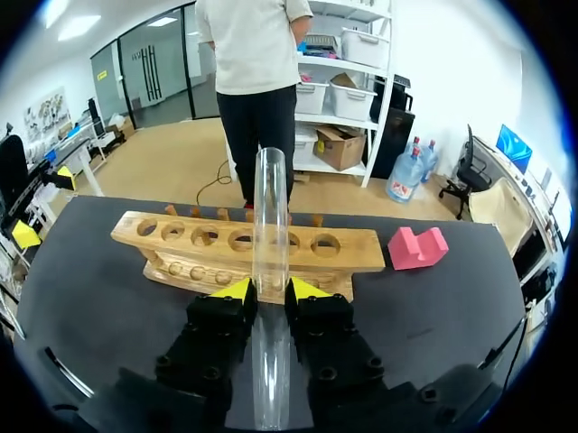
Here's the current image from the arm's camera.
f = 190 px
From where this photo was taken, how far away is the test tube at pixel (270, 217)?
0.105 meters
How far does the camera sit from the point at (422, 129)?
1.458 meters
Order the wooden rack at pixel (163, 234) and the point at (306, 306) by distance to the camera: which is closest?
the point at (306, 306)
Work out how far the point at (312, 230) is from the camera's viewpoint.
0.141 meters
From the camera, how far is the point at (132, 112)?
2.659 meters
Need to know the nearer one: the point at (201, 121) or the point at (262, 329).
the point at (262, 329)
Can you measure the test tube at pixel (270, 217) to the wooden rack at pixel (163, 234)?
0.099 meters
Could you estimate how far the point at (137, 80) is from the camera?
2.233 meters
